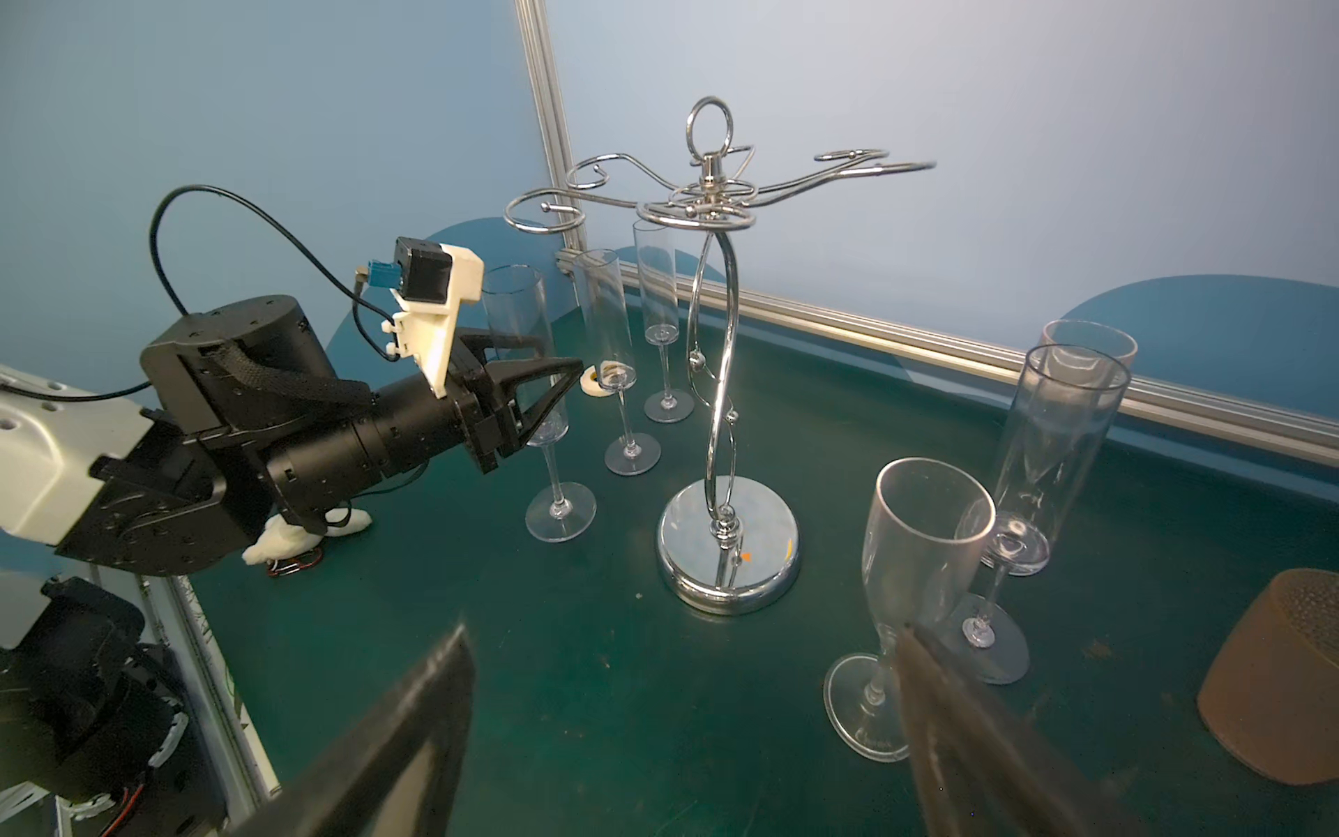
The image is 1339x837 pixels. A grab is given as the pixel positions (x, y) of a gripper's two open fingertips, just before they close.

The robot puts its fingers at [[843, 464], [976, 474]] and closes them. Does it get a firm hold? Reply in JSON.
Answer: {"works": false, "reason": "misses"}

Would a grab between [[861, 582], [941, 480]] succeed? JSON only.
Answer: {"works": true}

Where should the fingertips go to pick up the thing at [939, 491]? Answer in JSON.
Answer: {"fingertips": [[851, 510], [1006, 572]]}

